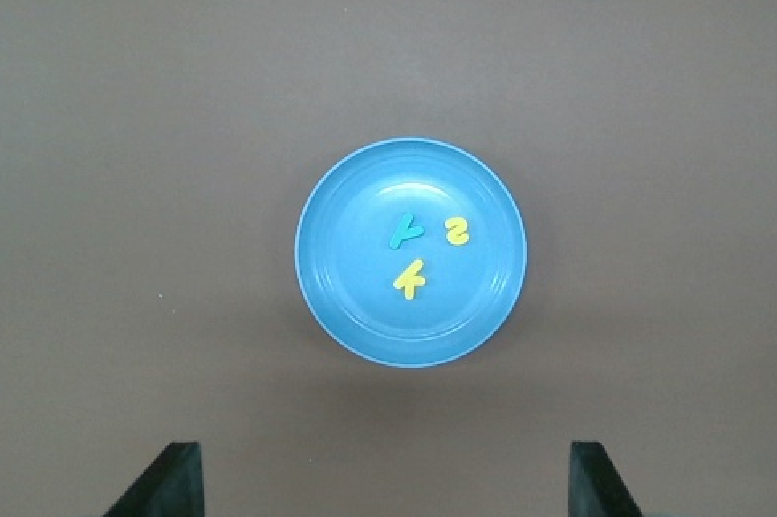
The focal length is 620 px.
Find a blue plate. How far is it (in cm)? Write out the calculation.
Pixel: (410, 249)
Endpoints: (296, 252), (525, 252)
Span in pixels = 525 - 296 = 229 px
Actual span ~ 19.6 cm
Depth = focal length * actual span / span in pixels = 620 * 19.6 / 229 = 53.1 cm
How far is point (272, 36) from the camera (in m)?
0.542
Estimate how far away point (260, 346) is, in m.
0.560
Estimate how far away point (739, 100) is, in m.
0.547
